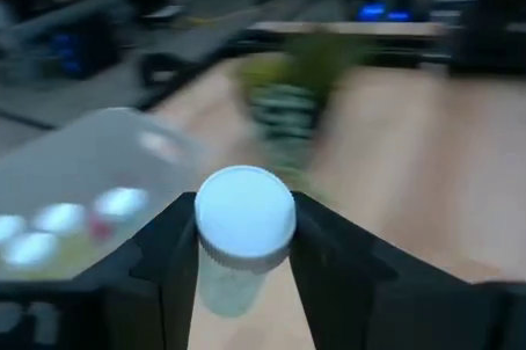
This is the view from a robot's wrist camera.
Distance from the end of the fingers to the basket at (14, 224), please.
Around 21.5 centimeters
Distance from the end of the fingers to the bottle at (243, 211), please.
Around 1.6 centimeters
